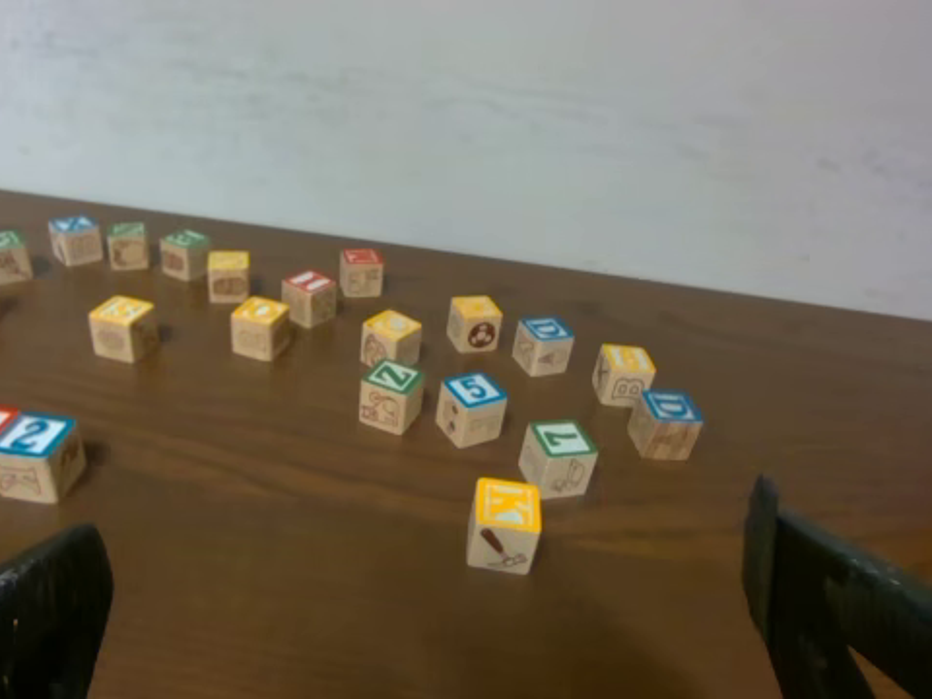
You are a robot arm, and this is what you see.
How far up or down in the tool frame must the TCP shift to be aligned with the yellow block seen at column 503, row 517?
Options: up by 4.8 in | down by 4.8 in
down by 4.8 in
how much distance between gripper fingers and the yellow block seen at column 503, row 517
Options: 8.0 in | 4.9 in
8.0 in
